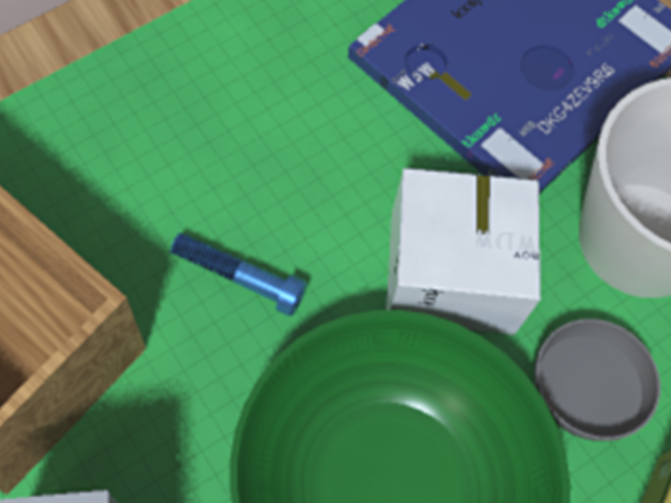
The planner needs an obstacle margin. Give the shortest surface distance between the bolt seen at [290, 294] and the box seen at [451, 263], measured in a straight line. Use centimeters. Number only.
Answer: 3.9
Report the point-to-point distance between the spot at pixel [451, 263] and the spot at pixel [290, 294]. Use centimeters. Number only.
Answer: 7.8
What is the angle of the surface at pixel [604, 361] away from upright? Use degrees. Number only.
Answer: 90
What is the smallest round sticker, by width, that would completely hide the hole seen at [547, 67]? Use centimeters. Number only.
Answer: 2.8
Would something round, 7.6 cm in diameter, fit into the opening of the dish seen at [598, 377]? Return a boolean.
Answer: False
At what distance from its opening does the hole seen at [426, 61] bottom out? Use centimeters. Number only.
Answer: 0.6
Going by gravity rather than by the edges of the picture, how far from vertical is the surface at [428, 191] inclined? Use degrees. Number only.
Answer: 90
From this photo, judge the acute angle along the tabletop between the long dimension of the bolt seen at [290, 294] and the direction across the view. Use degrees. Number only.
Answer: 24
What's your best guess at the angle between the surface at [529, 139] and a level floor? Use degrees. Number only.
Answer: 0
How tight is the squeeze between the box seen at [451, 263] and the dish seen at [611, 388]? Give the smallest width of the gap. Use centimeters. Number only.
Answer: 1.3
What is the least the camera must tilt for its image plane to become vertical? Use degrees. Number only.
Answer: 68
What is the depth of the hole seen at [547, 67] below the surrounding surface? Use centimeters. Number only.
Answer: 0.3
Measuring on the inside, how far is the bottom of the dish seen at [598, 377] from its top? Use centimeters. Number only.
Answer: 1.4
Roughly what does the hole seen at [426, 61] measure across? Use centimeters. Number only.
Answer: 2.2
